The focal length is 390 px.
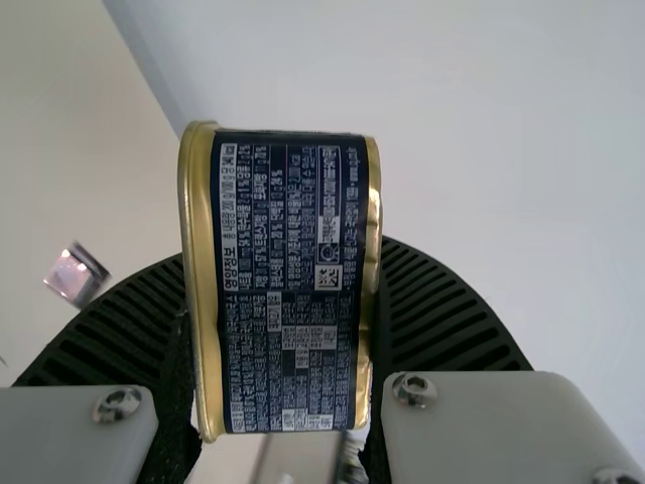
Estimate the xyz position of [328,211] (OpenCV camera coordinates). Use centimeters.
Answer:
(0.1, -0.6, 9.5)

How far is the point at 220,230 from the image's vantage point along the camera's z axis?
0.308 feet

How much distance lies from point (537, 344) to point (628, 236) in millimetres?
282

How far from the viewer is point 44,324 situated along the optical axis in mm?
388

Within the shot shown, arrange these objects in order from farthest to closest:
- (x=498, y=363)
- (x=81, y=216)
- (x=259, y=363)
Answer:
(x=81, y=216), (x=259, y=363), (x=498, y=363)

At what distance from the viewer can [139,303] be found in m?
0.10

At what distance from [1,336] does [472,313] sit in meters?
0.42

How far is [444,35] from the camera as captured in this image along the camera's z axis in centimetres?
38.7

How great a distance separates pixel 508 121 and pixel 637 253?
0.26 metres

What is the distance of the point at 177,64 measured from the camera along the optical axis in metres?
0.51

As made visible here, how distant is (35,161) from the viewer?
0.36m

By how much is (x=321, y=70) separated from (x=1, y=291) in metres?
0.39

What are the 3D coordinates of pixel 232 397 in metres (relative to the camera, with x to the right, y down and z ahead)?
(-0.024, 0.044, 0.106)

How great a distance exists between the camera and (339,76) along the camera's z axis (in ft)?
1.50

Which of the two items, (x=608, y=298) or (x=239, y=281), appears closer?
(x=239, y=281)

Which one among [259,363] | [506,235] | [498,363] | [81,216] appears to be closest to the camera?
[498,363]

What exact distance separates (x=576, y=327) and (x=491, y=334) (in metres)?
0.67

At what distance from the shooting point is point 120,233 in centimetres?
46.5

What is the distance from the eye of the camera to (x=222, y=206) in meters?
0.09

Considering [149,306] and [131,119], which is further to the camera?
[131,119]

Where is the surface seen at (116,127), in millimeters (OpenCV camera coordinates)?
(-233, -122, 440)

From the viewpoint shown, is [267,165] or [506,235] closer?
[267,165]

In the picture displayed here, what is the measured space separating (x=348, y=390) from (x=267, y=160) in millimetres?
65
